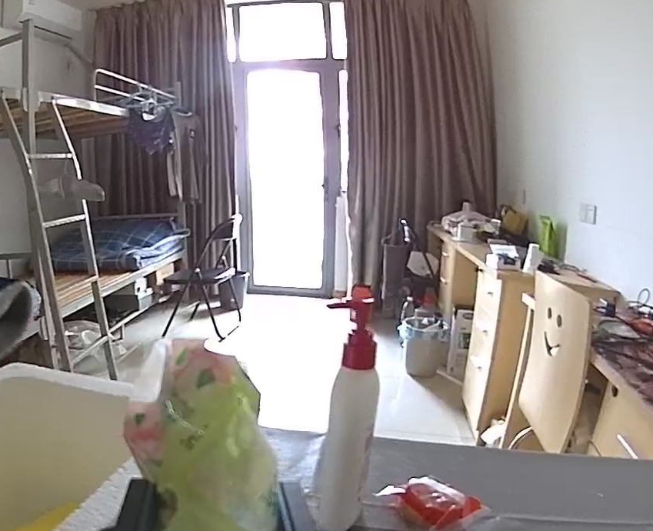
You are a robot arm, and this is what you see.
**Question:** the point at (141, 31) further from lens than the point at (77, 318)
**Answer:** yes

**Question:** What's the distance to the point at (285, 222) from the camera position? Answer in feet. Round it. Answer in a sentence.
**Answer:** It's 13 ft away.

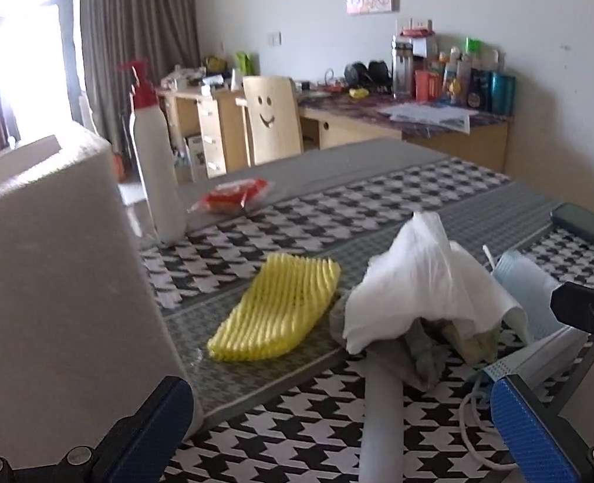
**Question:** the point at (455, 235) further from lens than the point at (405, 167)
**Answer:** no

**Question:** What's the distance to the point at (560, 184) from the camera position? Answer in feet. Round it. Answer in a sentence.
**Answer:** It's 3 ft away.

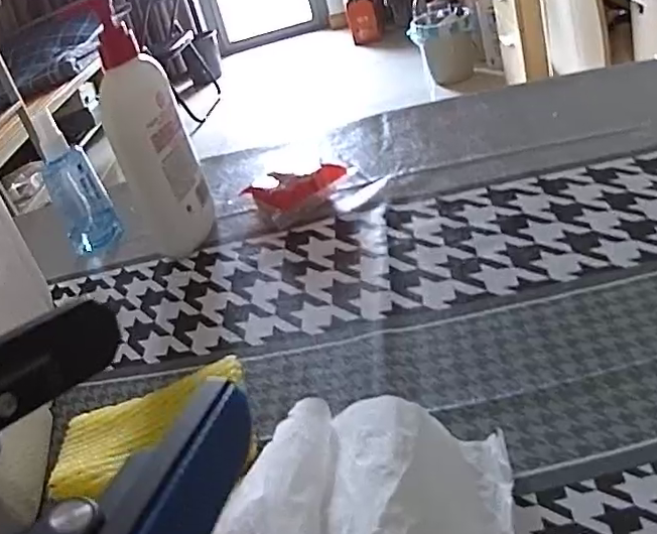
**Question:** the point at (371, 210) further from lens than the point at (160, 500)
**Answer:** yes

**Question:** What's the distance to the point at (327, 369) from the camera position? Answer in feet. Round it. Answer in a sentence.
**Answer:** It's 1 ft away.

